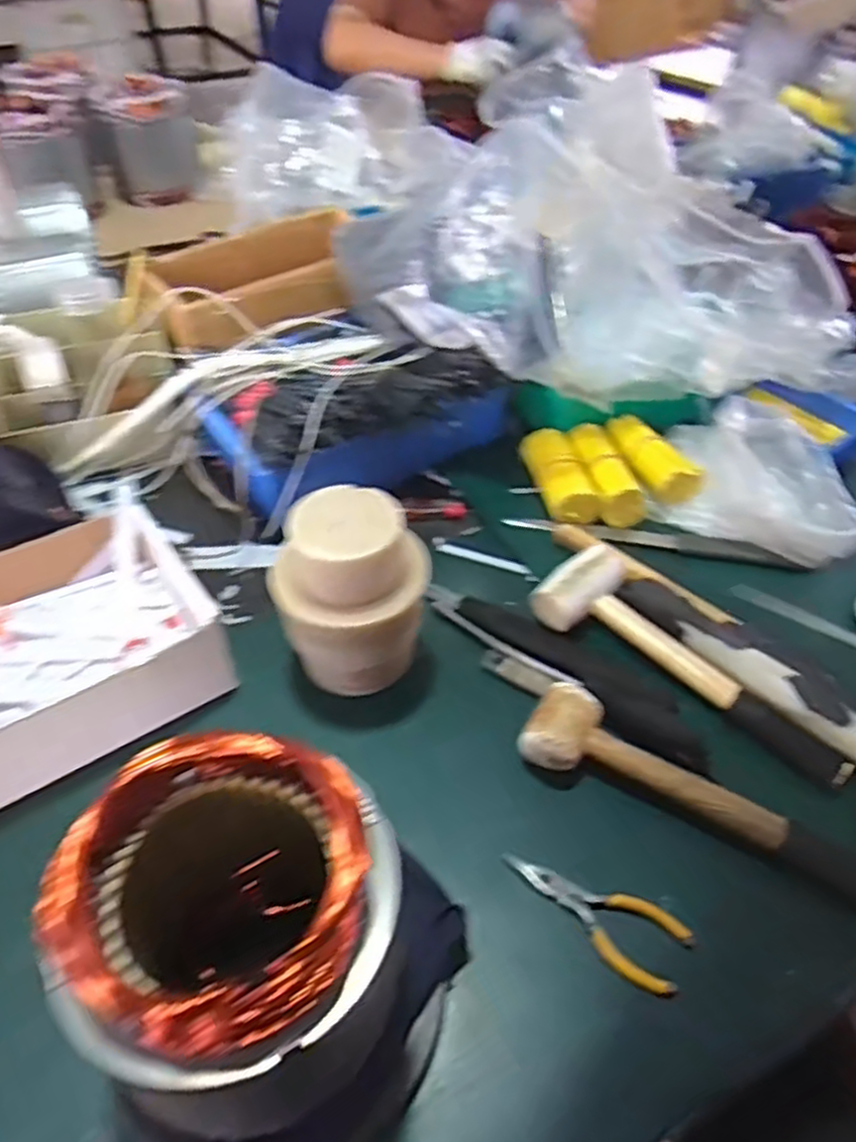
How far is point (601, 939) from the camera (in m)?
0.485
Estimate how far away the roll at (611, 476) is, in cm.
76.7
